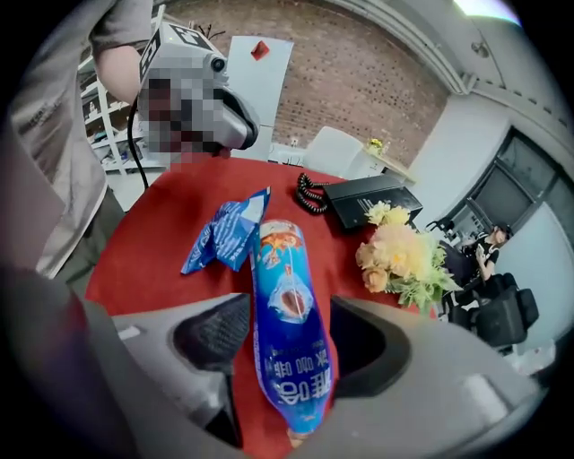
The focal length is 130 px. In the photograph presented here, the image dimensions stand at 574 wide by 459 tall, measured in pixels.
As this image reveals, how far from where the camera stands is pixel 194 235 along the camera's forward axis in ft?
0.57

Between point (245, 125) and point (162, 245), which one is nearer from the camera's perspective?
point (245, 125)

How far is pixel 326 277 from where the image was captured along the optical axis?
18.4 cm

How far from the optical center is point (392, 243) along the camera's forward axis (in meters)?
0.15

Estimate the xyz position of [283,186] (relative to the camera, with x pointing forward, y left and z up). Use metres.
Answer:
(0.296, 0.009, 0.096)

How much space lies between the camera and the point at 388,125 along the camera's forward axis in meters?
1.53

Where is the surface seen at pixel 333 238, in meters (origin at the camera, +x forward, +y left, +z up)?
(0.230, -0.079, -0.018)

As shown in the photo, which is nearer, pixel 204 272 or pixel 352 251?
pixel 204 272

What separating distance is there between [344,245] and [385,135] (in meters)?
2.61

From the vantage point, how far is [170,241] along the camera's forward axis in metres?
0.16

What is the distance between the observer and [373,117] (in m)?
1.48

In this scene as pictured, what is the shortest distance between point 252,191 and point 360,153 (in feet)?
5.89

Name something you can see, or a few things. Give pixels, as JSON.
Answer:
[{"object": "blue bottle", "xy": [288, 313]}]

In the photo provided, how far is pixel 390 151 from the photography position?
1.87 meters

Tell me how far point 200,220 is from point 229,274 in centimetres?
10.4

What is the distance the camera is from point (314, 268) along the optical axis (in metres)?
0.19

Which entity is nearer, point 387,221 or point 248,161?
point 387,221

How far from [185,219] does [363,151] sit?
1.94 meters
